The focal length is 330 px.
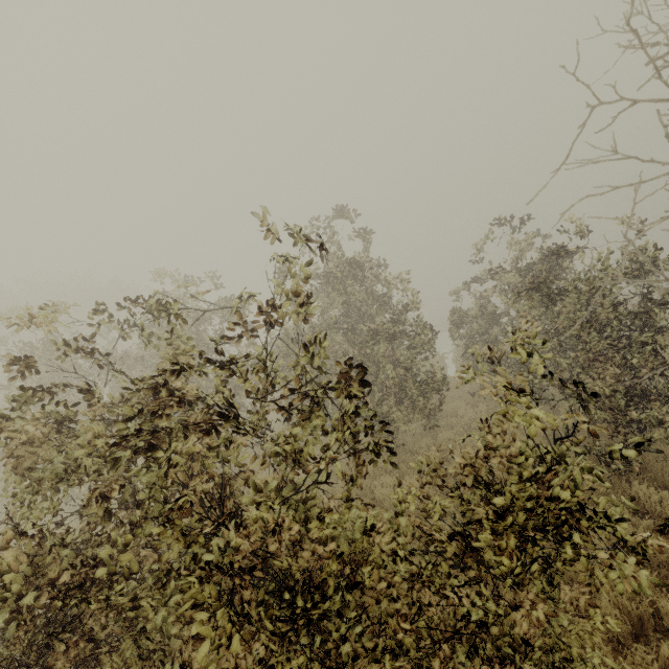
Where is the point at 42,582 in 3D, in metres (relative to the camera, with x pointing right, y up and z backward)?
(-2.06, -1.75, -2.36)

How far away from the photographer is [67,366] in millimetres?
11156

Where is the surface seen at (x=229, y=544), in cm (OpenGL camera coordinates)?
(-52, -104, -167)

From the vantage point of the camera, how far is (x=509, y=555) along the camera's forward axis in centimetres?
168

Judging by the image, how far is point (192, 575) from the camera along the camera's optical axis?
1.53m

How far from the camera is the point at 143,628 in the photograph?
2.41 metres

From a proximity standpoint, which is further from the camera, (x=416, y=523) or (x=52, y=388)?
(x=52, y=388)

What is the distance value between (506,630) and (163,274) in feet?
38.0

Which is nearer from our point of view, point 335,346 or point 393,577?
point 393,577

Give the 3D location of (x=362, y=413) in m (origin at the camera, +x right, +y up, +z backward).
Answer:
(0.23, -0.64, -2.73)

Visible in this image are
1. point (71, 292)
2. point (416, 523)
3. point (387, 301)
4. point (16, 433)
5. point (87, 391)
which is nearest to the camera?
point (416, 523)

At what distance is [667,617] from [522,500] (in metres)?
4.08

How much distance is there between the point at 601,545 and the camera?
4145mm

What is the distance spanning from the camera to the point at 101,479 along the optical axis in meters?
3.02

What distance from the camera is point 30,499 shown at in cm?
271

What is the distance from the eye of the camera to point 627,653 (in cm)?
349

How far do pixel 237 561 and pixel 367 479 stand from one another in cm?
723

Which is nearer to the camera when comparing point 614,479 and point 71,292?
point 614,479

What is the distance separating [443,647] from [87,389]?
129 inches

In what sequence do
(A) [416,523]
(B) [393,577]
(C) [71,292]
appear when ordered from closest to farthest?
(B) [393,577], (A) [416,523], (C) [71,292]
